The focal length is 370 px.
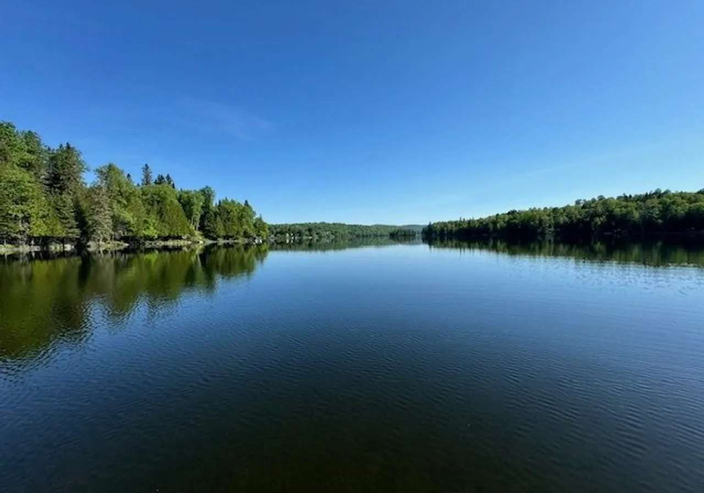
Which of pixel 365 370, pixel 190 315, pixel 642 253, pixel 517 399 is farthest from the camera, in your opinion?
pixel 642 253

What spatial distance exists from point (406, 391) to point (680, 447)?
9012 mm

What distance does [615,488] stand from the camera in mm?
9758

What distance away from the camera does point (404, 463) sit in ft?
35.4

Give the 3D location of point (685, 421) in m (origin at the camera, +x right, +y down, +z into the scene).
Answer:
(11.98, 6.29, 13.15)

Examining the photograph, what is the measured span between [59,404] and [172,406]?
16.0 ft

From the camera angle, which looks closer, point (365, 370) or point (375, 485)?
point (375, 485)

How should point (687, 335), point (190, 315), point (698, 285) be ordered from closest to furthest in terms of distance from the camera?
point (687, 335) < point (190, 315) < point (698, 285)

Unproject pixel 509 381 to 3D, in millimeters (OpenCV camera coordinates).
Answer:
(7069, 6053, 16484)

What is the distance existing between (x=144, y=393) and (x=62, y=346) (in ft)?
34.6

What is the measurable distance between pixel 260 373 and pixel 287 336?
243 inches

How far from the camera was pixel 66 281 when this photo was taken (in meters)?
44.4

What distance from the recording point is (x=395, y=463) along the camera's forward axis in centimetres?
1080

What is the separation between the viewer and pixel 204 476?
10.3 m

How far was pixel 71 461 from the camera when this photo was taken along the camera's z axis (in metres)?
11.3

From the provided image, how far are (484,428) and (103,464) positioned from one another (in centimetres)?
1222

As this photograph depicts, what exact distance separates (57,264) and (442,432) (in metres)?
71.8

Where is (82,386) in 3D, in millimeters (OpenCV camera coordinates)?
(-12441, 6468, 16922)

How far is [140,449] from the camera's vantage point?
11859 mm

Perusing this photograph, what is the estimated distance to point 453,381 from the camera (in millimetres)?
16562

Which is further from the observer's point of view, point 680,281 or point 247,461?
point 680,281

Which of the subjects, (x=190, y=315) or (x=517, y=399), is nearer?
(x=517, y=399)

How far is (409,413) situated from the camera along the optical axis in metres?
13.7
